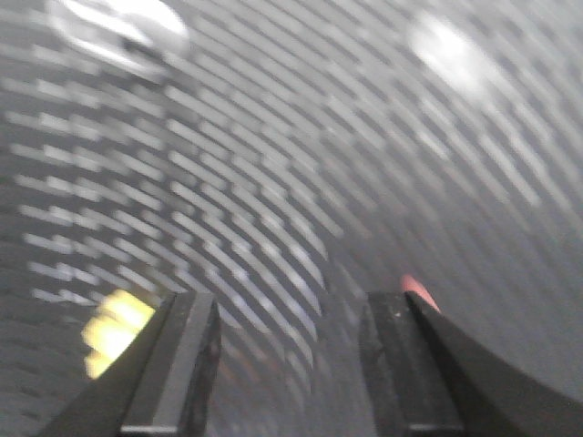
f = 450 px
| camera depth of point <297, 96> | 241 mm |
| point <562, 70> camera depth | 234 mm |
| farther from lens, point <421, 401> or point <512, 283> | point <512, 283> |
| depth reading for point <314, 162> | 248 mm |
